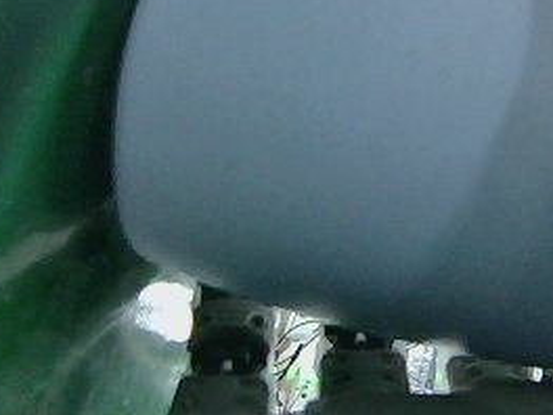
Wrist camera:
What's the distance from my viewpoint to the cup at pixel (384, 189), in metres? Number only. 0.152
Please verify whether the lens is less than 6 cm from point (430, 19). no
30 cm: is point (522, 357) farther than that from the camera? no
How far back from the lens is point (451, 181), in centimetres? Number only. 14.9
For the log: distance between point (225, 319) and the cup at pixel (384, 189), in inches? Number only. 3.5
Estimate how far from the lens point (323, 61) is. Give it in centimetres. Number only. 15.3
